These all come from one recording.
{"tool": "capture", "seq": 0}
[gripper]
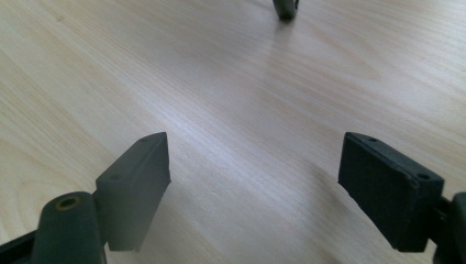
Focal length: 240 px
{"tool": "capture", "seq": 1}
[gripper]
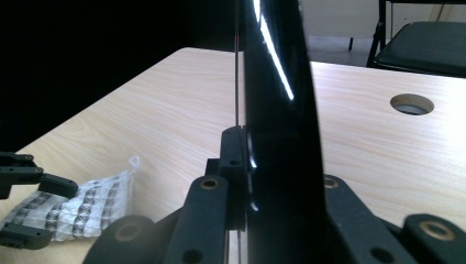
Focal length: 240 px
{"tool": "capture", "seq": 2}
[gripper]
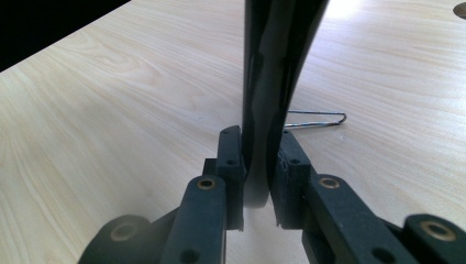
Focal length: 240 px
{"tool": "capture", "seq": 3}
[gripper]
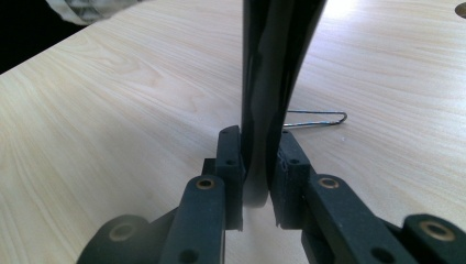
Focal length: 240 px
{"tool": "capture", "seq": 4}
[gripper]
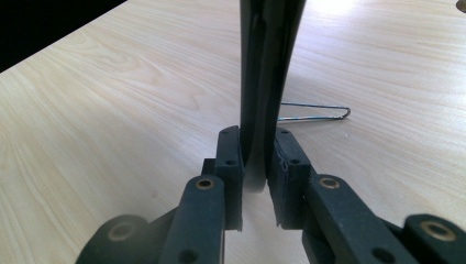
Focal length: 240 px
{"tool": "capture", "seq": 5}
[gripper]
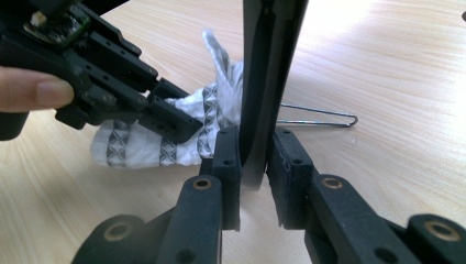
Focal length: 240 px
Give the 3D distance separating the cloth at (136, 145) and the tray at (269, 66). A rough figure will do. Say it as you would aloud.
five inches

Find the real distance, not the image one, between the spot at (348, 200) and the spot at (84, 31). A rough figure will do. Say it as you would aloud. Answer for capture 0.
eight inches

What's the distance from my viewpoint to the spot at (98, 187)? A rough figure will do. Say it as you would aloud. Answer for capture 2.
eight inches

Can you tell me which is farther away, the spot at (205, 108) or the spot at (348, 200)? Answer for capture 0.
the spot at (205, 108)

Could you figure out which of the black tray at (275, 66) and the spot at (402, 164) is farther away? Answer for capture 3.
the spot at (402, 164)

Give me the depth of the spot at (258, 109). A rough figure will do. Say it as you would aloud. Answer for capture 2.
three inches

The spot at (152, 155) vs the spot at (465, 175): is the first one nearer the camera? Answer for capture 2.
no

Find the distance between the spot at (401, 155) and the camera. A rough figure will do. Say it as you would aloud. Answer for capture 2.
seven inches

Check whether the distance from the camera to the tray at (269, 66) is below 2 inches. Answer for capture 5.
no

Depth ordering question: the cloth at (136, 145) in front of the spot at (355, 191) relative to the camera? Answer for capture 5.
no

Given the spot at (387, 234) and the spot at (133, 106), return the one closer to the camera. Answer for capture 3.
the spot at (387, 234)

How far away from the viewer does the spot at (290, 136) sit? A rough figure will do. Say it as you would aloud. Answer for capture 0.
five inches

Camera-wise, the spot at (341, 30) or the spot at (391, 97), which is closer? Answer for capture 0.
the spot at (391, 97)

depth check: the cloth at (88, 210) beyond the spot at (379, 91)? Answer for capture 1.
no

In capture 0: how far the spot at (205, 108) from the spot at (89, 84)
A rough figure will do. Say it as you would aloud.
three inches

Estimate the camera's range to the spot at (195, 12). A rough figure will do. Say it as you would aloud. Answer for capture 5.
fifteen inches

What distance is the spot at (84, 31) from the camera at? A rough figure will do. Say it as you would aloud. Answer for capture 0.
seven inches

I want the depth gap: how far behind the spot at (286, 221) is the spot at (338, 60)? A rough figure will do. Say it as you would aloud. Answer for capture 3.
seven inches

